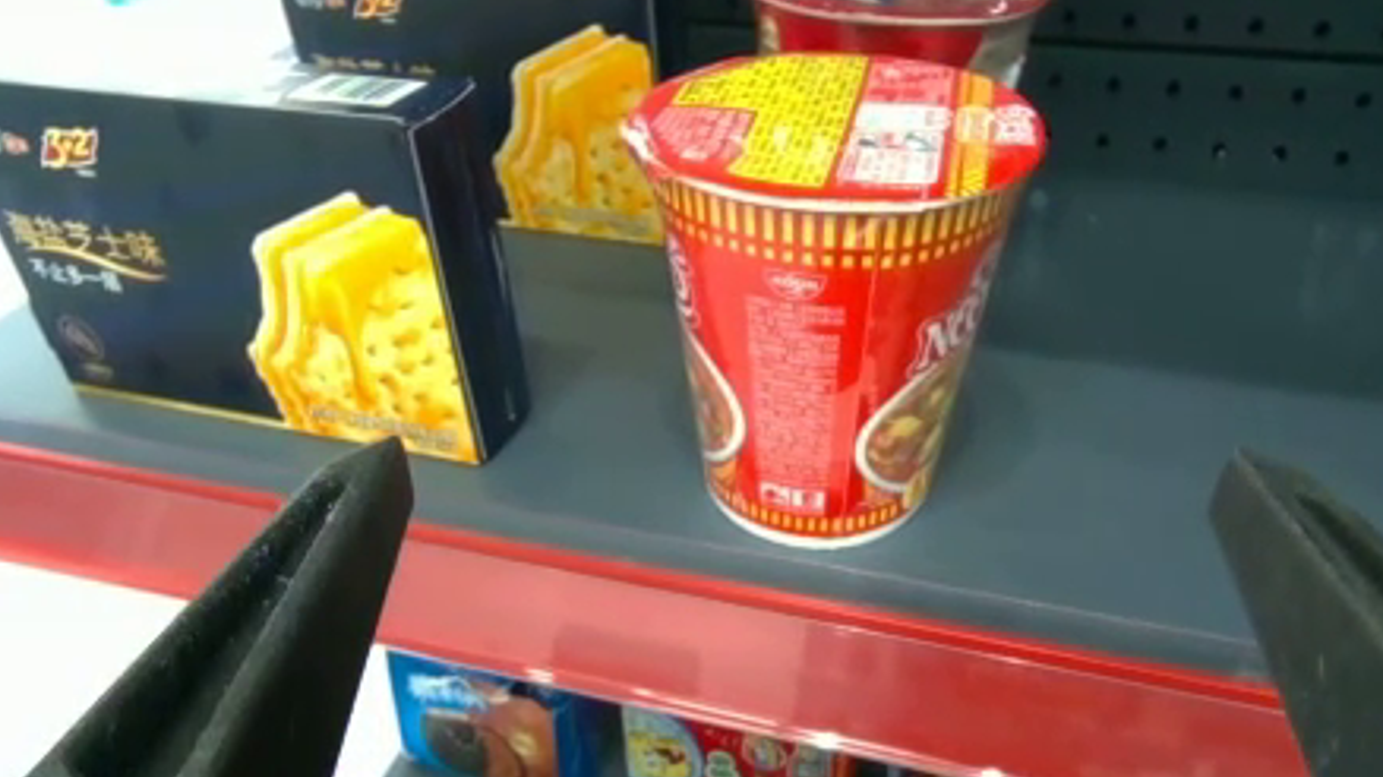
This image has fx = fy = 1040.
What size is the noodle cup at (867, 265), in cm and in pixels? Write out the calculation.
Actual size ≈ 11.4 cm
Opposite edges: (817, 55), (924, 500)
Size in the image = √((924 - 817)² + (500 - 55)²) = 458 px
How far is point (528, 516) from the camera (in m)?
0.28
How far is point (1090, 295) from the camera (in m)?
0.37
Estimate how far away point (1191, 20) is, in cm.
41.9
